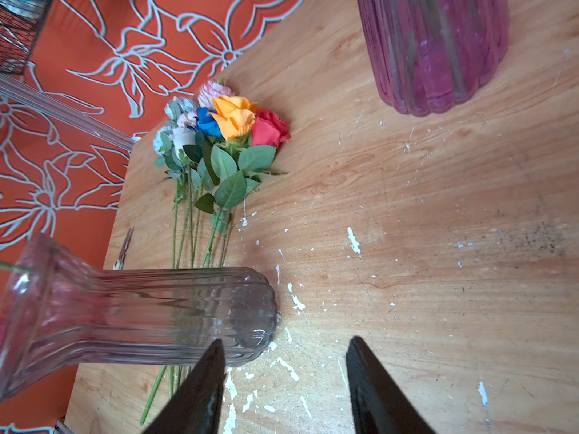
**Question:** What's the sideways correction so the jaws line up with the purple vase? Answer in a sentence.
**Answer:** Relative to the jaws, the side-to-side position of the purple vase is 11.7 cm to the right.

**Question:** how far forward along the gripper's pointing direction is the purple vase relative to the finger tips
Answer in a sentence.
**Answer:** Along the gripper's pointing direction, the purple vase lies ahead of the fingertips by 15.7 cm.

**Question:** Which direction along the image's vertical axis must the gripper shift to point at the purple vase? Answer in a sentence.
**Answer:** In this camera frame, the fingers aim at the purple vase once they move up.

